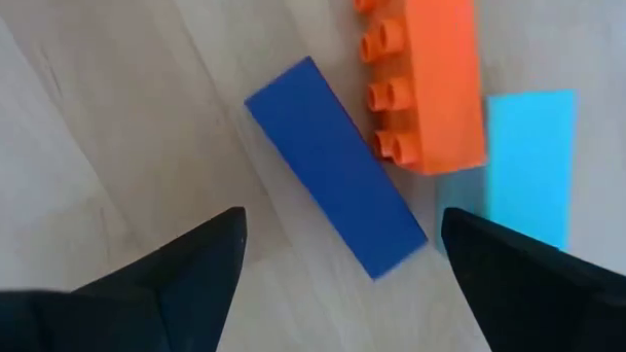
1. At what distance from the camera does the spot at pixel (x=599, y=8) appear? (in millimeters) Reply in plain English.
The spot at pixel (x=599, y=8) sits about 131 millimeters away.
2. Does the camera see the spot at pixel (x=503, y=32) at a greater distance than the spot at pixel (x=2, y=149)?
Yes.
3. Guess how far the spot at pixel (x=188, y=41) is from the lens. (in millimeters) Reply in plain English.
It's roughly 106 millimeters from the lens.
